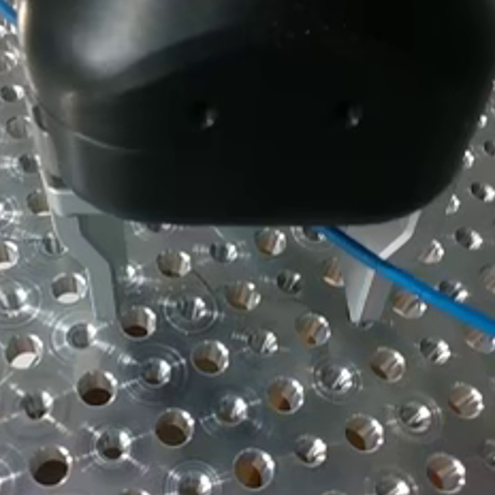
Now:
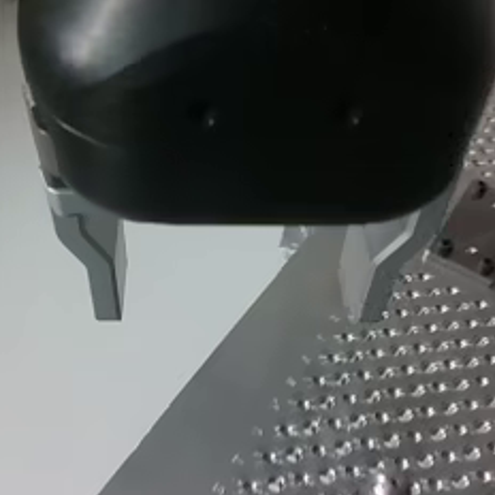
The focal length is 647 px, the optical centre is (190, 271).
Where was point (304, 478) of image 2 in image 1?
out of view
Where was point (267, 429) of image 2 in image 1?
out of view
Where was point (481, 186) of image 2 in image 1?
out of view
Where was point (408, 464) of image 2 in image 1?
out of view
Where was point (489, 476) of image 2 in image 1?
out of view
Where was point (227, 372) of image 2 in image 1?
out of view
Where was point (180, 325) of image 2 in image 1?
out of view
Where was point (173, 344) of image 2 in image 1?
out of view
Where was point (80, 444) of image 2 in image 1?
out of view
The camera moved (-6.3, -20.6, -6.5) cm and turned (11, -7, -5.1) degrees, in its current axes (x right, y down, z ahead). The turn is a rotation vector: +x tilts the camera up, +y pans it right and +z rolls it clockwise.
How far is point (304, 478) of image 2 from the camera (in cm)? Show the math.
Same point in image 1: out of view, so can't triangulate
Estimated depth ≈ 34.6 cm
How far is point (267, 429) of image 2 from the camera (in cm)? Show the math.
Same point in image 1: out of view, so can't triangulate
Estimated depth ≈ 36.4 cm
